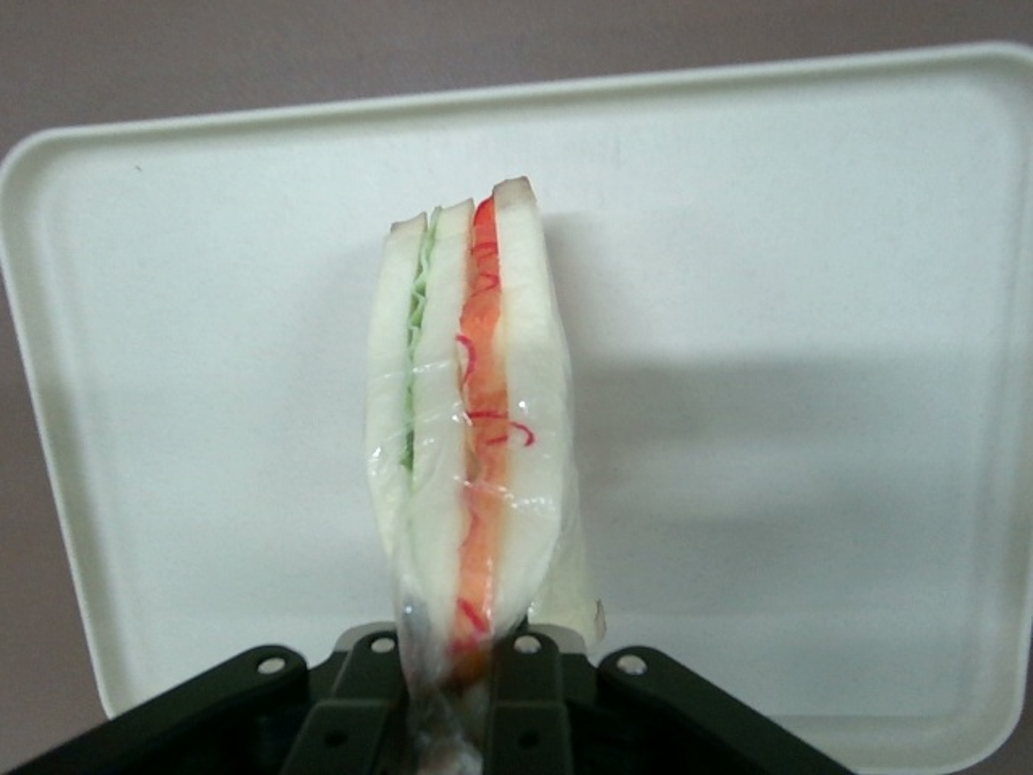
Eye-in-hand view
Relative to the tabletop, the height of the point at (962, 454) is 0.000 metres.
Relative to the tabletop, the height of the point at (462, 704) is 0.137 metres.
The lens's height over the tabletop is 0.234 metres.
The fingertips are 0.087 metres off the tabletop.
